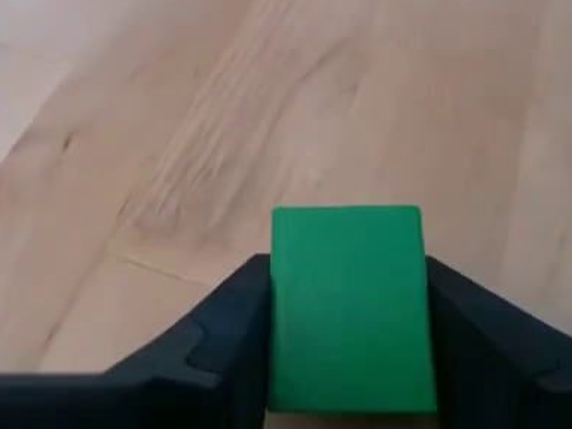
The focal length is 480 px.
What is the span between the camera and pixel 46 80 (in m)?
0.14

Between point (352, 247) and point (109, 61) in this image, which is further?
point (109, 61)

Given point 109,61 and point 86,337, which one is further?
point 109,61

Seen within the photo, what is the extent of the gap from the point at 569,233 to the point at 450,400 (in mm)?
45

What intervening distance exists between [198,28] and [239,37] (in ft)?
0.04

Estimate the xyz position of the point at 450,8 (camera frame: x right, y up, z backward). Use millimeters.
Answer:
(46, 58, -132)

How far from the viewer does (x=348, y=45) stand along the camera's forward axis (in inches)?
5.15

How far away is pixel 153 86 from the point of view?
133 millimetres

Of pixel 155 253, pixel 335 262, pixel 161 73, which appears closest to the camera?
pixel 335 262

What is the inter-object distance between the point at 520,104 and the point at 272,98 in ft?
0.20

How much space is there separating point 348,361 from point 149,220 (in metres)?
0.06

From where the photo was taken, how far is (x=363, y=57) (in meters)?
0.13

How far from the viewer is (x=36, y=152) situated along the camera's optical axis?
0.419ft

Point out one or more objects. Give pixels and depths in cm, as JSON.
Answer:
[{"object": "green block", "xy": [349, 308], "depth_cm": 8.5}]

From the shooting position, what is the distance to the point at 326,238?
0.09 m

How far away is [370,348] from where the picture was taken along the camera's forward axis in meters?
0.08

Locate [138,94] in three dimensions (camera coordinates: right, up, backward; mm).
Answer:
(-40, 33, -132)

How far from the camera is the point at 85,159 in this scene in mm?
124
